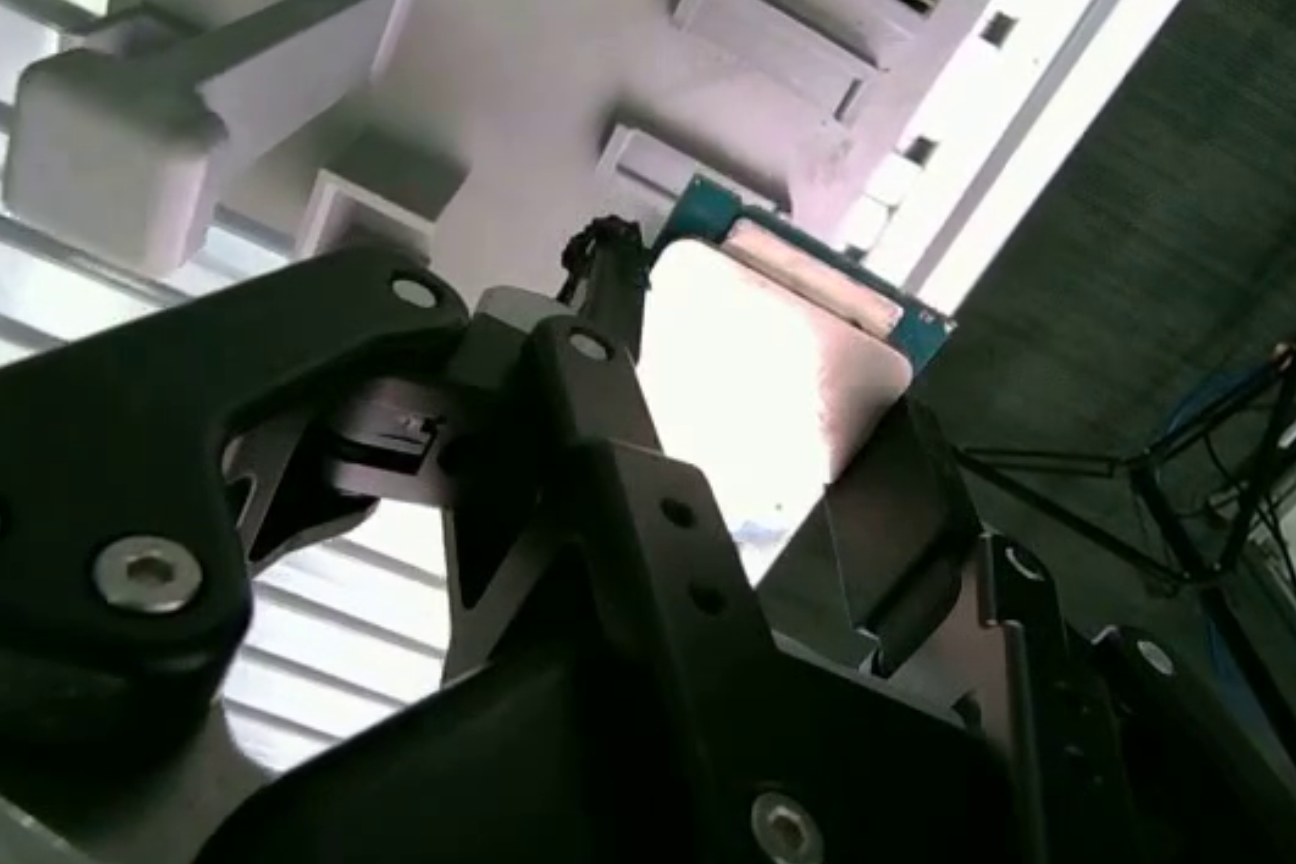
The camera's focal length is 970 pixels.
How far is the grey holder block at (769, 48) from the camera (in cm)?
24.2
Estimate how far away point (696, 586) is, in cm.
8.2
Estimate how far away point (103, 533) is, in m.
0.07
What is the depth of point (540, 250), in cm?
30.9
